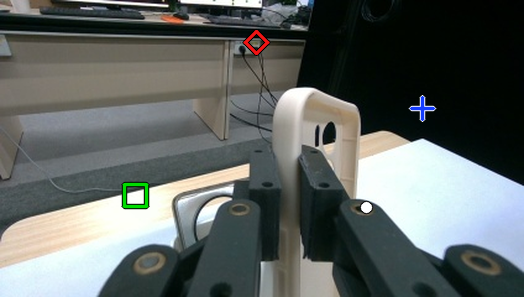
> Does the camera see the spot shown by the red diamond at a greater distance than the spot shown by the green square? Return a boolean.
true
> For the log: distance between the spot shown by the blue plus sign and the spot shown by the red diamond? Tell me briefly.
roughly 97 centimetres
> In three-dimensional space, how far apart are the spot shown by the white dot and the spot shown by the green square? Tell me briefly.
Around 41 centimetres, point to point.
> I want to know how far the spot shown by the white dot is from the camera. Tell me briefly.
Estimated at 7 centimetres.
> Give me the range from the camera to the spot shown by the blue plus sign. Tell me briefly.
Estimated at 115 centimetres.
